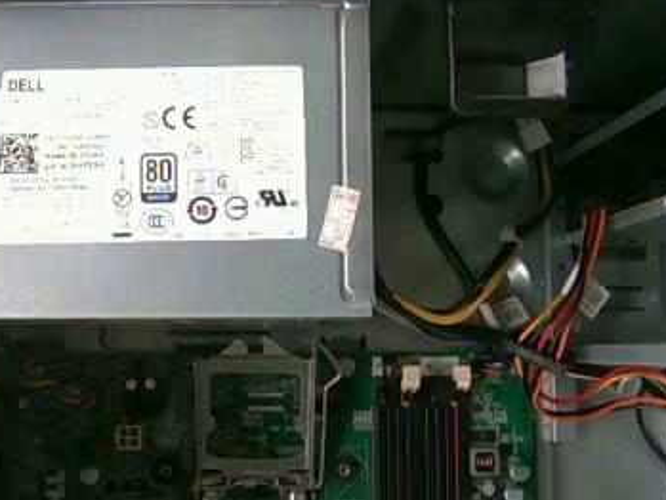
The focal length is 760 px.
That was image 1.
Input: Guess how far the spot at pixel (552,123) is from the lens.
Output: 34.8 centimetres
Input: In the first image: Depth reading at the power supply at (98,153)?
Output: 17.9 centimetres
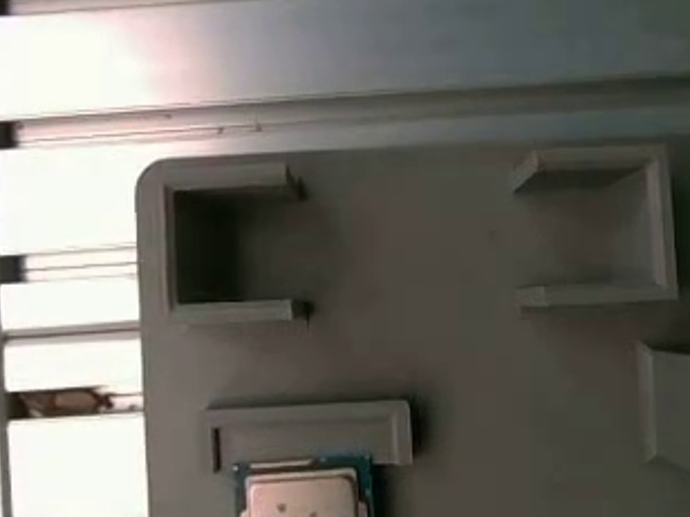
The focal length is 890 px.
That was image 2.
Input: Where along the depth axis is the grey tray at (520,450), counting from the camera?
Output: 25.0 centimetres
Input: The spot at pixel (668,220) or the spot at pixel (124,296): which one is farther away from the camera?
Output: the spot at pixel (124,296)
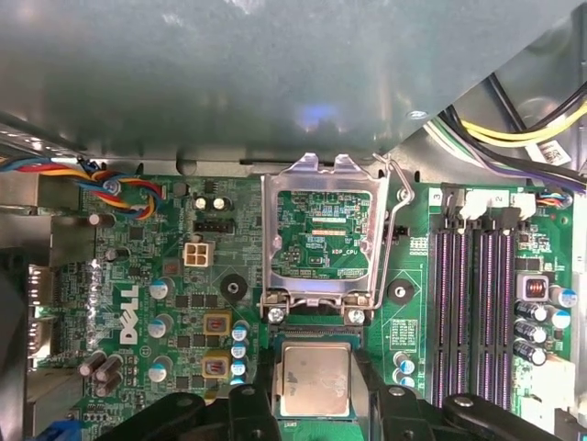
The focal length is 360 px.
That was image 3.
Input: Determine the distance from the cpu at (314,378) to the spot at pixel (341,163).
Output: 9.1 centimetres
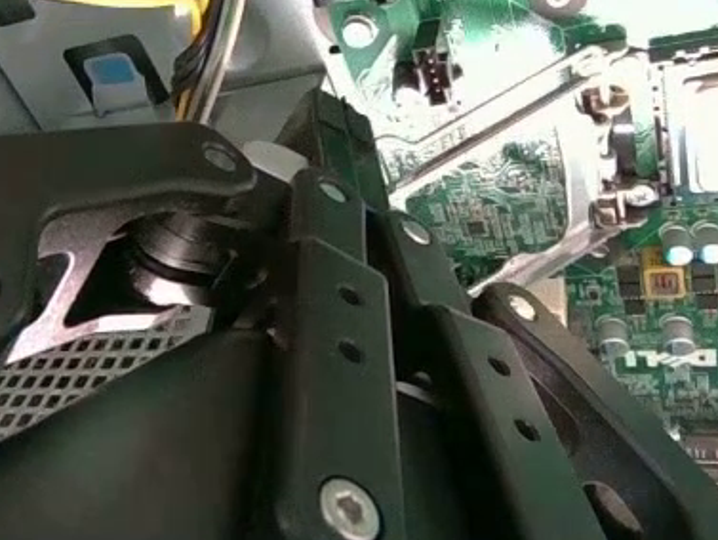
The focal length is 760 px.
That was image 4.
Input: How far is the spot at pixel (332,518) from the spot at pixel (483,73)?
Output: 13.1 centimetres
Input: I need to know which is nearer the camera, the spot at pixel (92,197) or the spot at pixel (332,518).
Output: the spot at pixel (332,518)
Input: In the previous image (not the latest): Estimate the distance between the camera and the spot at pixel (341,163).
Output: 13.0 centimetres
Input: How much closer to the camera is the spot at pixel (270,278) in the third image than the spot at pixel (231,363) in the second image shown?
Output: 10.1 centimetres
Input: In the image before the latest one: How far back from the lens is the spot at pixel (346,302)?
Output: 15.9 centimetres
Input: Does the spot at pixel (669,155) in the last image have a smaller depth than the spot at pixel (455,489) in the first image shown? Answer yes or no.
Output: yes
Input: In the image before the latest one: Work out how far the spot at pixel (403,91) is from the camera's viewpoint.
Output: 7.9 centimetres
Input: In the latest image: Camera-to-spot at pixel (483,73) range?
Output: 17.3 centimetres
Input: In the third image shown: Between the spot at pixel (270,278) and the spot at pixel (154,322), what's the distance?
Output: 5.2 centimetres
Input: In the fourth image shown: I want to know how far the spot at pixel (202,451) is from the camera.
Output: 7.1 centimetres
